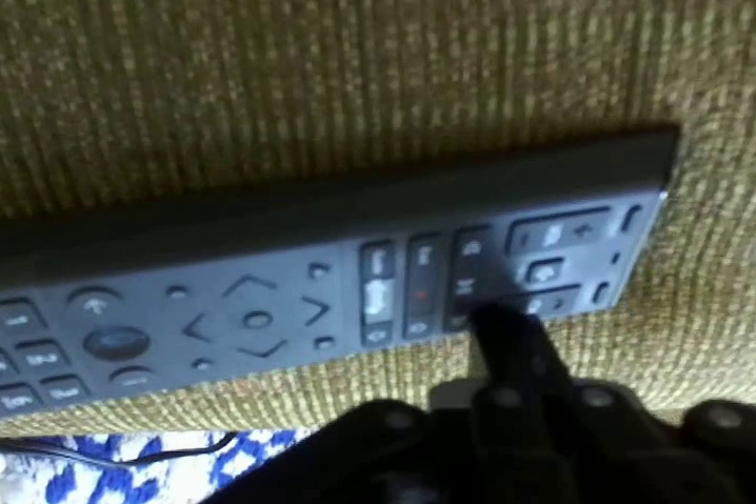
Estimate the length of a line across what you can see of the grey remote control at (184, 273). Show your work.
Actual span ≈ 3.9 cm
Opposite edges: (172, 199), (203, 382)
Apparent span = √((203 - 172)² + (382 - 199)²) = 186 px
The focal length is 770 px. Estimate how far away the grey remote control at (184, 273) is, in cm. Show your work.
Depth = focal length · actual span / apparent span = 770 · 3.9 / 186 = 16.1 cm
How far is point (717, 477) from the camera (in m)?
0.099
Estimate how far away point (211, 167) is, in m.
0.148
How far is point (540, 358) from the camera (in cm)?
14.5
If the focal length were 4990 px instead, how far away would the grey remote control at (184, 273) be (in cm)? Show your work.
Depth = focal length · actual span / apparent span = 4990 · 3.9 / 186 = 104.6 cm
